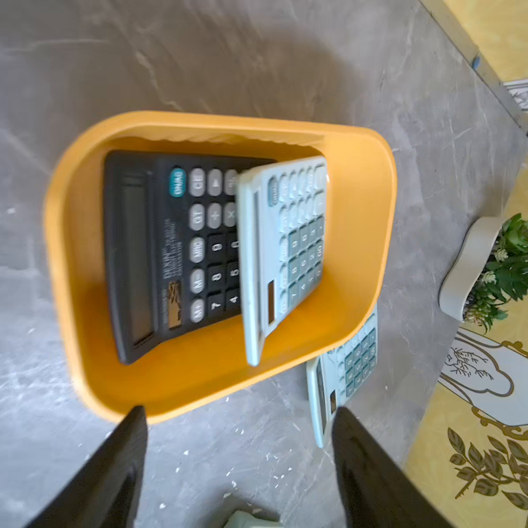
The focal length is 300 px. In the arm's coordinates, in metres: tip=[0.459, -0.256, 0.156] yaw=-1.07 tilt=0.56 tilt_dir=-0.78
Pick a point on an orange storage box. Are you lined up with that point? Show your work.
Orange storage box: at (196, 367)
Where the gripper would land: (144, 294)
Gap right in the image ≈ 0.028 m
Gap up in the image ≈ -0.057 m
Image right, in the arm's axes = (cos(yaw), sin(yaw)) = (cos(-1.07), sin(-1.07)) = (0.480, -0.877)
Image up, in the arm's axes = (-sin(yaw), cos(yaw)) = (0.877, 0.480)
Move = gap right × image right + gap up × image up = 0.028 × (0.480, -0.877) + (-0.057) × (0.877, 0.480) = (-0.037, -0.052) m
Target = tip + move = (0.459, -0.256) + (-0.037, -0.052) = (0.422, -0.308) m
Length of the move = √((-0.037)² + (-0.052)²) = 0.064 m
Lined up (within 0.02 m)? 0.064 ≥ 0.02, so no
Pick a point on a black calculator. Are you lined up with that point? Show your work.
Black calculator: at (170, 195)
Where the gripper would land: (144, 294)
Gap right in the image ≈ 0.023 m
Gap up in the image ≈ 0.055 m
Image right, in the arm's axes = (cos(yaw), sin(yaw)) = (cos(-1.07), sin(-1.07)) = (0.480, -0.877)
Image up, in the arm's axes = (-sin(yaw), cos(yaw)) = (0.877, 0.480)
Move = gap right × image right + gap up × image up = 0.023 × (0.480, -0.877) + 0.055 × (0.877, 0.480) = (0.059, 0.006) m
Target = tip + move = (0.459, -0.256) + (0.059, 0.006) = (0.518, -0.250) m
Length of the move = √(0.059² + 0.006²) = 0.059 m
Lined up (within 0.02 m)? 0.059 ≥ 0.02, so no
